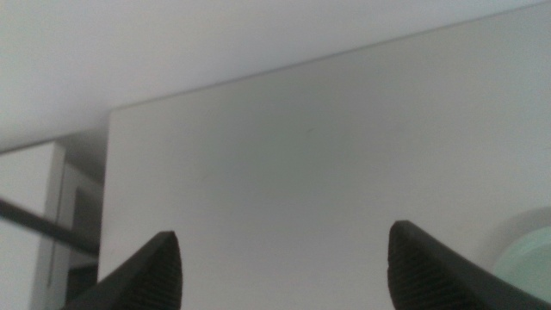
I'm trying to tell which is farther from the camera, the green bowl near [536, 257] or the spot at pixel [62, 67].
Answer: the spot at pixel [62, 67]
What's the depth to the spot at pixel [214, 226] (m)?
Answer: 0.472m
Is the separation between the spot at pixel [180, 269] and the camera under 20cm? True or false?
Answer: true
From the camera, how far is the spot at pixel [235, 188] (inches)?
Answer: 19.3in
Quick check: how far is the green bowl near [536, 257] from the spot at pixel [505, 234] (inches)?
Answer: 1.3in
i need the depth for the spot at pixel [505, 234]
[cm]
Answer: 39.4cm
